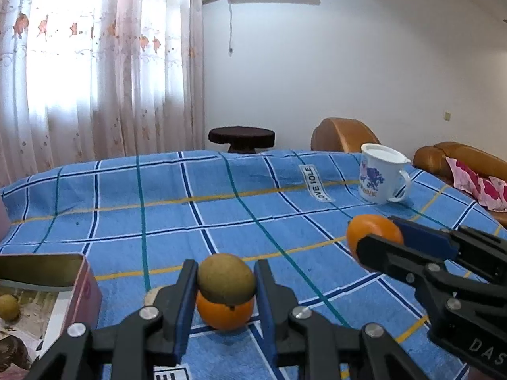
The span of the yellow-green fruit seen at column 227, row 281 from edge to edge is 26mm.
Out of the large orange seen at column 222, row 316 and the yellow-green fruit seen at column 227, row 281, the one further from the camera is the large orange.
